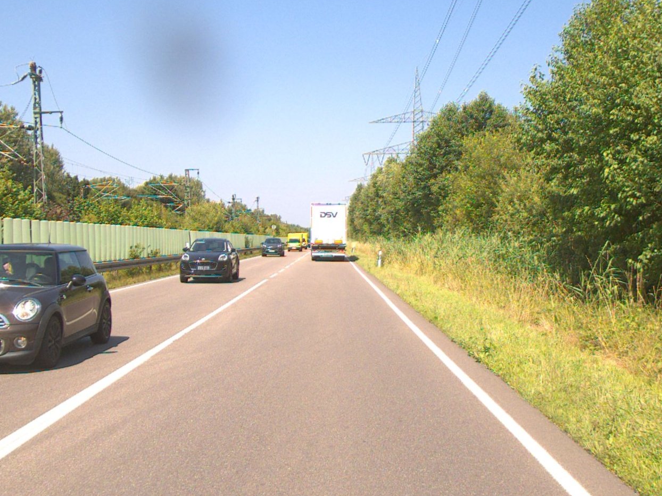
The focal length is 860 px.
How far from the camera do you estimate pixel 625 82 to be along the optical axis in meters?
18.2

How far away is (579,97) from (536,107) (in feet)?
10.5

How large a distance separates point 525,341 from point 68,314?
20.7 ft

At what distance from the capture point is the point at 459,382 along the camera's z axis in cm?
939

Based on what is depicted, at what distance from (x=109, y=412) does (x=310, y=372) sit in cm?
294

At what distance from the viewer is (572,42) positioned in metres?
22.6

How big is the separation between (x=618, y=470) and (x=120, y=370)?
6.06 meters

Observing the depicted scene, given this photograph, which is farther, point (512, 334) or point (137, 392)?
point (512, 334)

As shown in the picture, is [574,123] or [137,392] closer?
[137,392]

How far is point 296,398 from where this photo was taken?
27.5 ft

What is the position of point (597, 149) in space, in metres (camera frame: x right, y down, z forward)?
(6.03, -2.12, 19.34)

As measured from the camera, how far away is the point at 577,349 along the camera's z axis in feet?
40.2

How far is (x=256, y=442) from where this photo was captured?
657cm

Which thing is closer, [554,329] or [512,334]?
[512,334]

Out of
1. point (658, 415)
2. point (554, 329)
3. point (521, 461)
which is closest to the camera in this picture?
point (521, 461)

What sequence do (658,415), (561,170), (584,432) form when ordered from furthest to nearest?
(561,170)
(658,415)
(584,432)

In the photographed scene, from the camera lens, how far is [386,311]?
18.7 meters

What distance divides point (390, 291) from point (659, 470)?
2050 cm

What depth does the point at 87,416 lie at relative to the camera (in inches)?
295

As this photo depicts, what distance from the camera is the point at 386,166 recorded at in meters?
74.9

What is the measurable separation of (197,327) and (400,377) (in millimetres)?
6287

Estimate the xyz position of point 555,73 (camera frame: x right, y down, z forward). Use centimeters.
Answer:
(580, -431, 2209)

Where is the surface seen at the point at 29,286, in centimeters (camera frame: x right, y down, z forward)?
(-388, 48, 1110)
